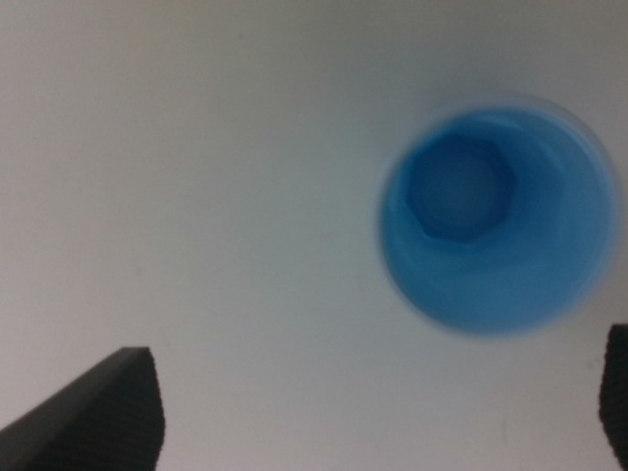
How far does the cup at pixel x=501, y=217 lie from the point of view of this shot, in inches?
Around 9.2 in.
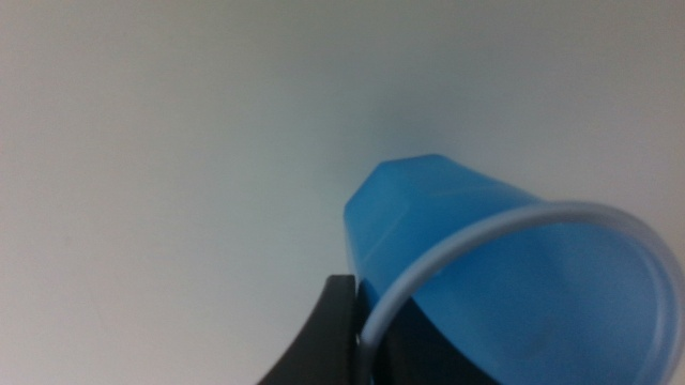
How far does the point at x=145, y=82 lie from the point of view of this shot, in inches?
Around 7.2 in.
